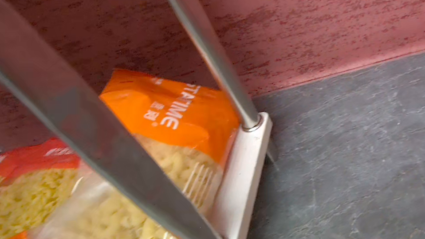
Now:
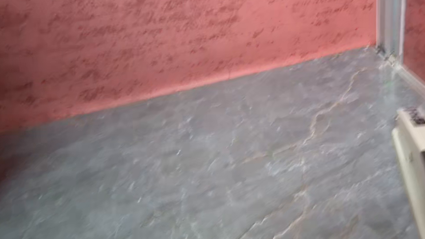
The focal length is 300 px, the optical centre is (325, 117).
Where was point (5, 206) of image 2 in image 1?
[287, 155]
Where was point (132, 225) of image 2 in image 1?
[387, 179]
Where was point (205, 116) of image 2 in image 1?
[409, 91]
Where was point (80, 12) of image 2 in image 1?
[308, 5]
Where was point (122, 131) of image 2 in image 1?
[343, 102]
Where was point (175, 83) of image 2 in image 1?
[366, 58]
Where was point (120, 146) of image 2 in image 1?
[347, 115]
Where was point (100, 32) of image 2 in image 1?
[320, 19]
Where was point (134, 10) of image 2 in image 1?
out of view
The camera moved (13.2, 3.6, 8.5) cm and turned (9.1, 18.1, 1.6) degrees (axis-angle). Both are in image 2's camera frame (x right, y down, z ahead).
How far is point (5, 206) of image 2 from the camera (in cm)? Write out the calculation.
Match in image 1: (287, 155)
Lens distortion: small, but non-square pixels can throw off triangulation
Depth by eye ~ 29.1 cm
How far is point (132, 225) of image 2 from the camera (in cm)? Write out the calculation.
Match in image 1: (387, 179)
Lens distortion: small, but non-square pixels can throw off triangulation
Depth by eye ~ 25.9 cm
